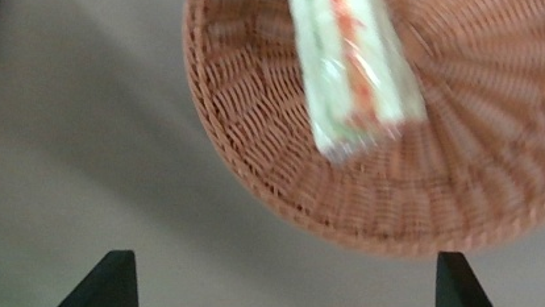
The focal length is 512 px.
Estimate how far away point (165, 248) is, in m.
0.474
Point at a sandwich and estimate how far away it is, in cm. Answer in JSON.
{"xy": [351, 42], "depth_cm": 28.7}
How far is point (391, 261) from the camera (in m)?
0.439
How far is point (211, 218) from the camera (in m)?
0.455
